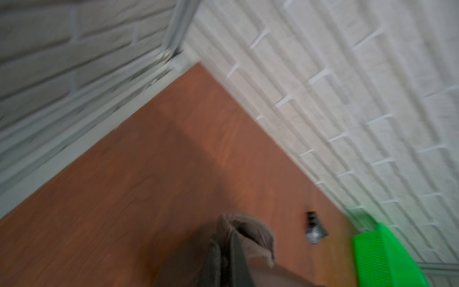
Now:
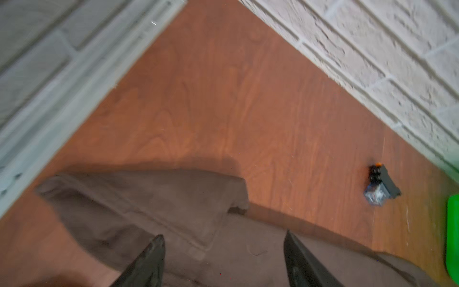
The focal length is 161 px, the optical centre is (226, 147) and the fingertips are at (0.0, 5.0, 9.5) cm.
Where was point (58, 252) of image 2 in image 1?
out of view
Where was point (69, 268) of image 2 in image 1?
out of view
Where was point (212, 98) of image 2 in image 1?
[199, 148]
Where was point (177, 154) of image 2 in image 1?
[169, 195]
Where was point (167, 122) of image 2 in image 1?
[162, 165]
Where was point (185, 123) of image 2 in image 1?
[178, 166]
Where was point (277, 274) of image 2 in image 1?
out of view
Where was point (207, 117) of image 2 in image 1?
[196, 164]
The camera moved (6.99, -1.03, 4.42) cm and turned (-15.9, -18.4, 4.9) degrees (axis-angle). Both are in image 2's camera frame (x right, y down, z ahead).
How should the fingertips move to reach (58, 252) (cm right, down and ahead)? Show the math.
Same point in image 1: out of view, so can't triangulate
Depth by eye ≈ 17.5 cm
Right of the camera ≈ -18.3 cm
Down from the camera ≈ 10.7 cm
From the fingertips = (right, down, depth) - fingertips = (-18.3, 10.7, 17.5) - (0.0, 5.0, 9.5) = (-18.3, 5.7, 8.0) cm
Between the fingers? no
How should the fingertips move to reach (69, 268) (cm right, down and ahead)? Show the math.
Same point in image 1: out of view, so can't triangulate
Depth by eye ≈ 17.5 cm
Right of the camera ≈ -17.1 cm
Down from the camera ≈ 12.3 cm
From the fingertips = (right, down, depth) - fingertips = (-17.1, 12.3, 17.5) - (0.0, 5.0, 9.5) = (-17.1, 7.3, 8.0) cm
Between the fingers? no
